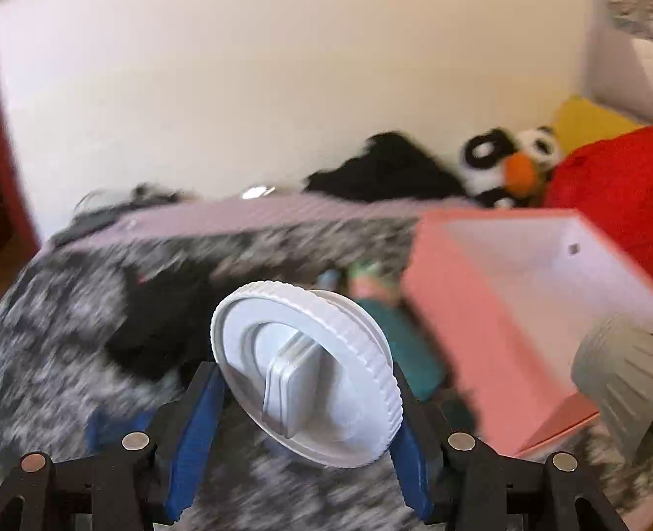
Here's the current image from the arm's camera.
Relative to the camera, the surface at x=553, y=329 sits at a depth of 0.461 m.
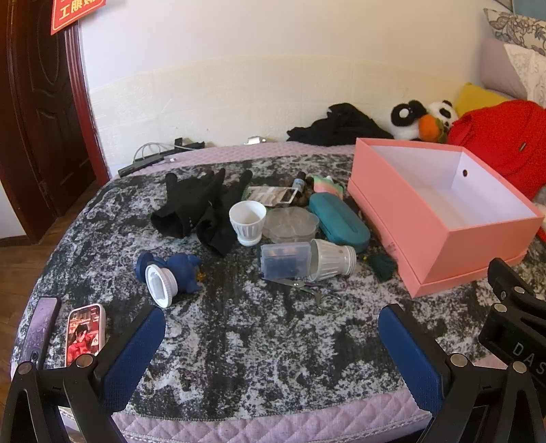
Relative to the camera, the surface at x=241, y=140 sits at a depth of 0.879 m.
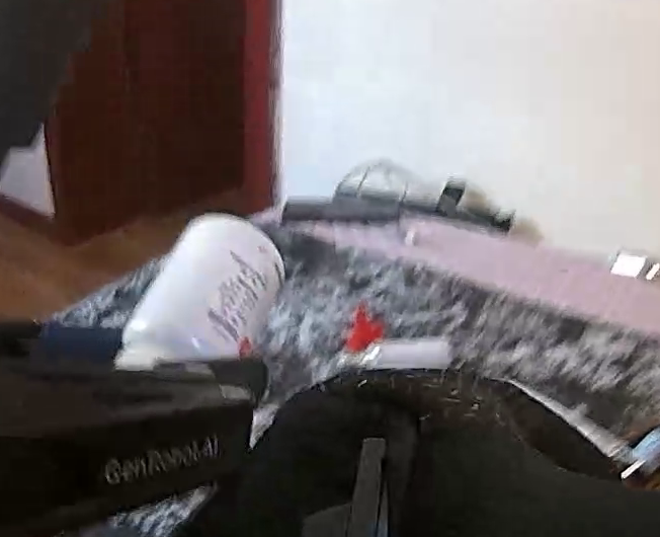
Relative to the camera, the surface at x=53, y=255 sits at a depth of 1.843 m.
